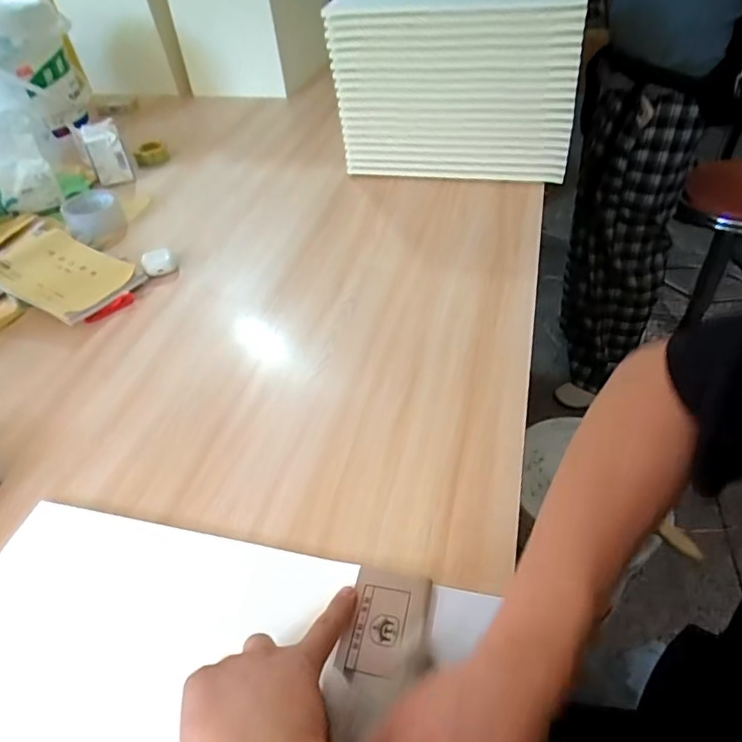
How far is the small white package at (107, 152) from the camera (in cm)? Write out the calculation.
Opposite edges: (95, 122), (120, 185)
Physical size ~ 12.9 cm
Apparent size = sqrt((120 - 95)**2 + (185 - 122)**2) = 68 px
Focal length ~ 540 px
Distance = focal length * physical size / apparent size = 540 * 12.9 / 68 = 102.4 cm
